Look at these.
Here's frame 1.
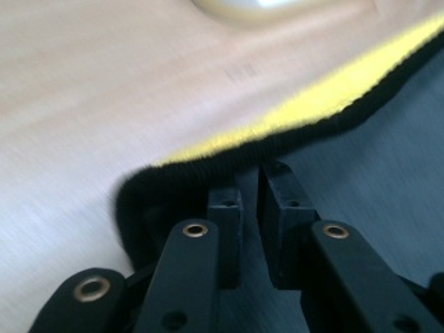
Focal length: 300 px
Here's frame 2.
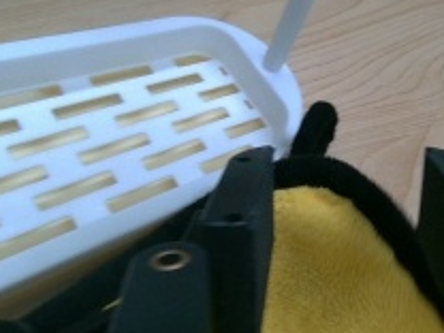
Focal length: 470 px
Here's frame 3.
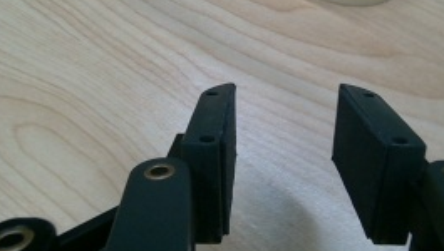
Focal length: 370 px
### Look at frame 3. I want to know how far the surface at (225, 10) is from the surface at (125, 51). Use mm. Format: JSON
{"result_mm": 52}

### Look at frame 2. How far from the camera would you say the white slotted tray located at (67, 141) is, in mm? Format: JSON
{"result_mm": 149}

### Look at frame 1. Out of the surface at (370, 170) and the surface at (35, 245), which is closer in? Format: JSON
{"result": "surface at (35, 245)"}

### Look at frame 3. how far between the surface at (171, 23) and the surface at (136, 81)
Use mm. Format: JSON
{"result_mm": 36}

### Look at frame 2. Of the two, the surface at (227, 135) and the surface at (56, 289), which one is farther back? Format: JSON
{"result": "surface at (227, 135)"}

